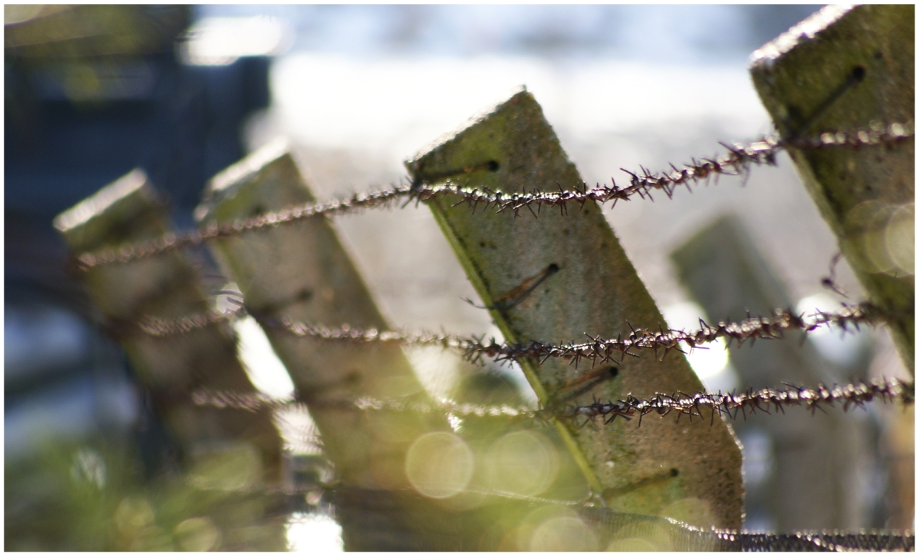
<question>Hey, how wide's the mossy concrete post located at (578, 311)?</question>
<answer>around 14.7 cm</answer>
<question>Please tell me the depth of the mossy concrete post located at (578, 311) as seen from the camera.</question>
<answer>around 79.4 cm</answer>
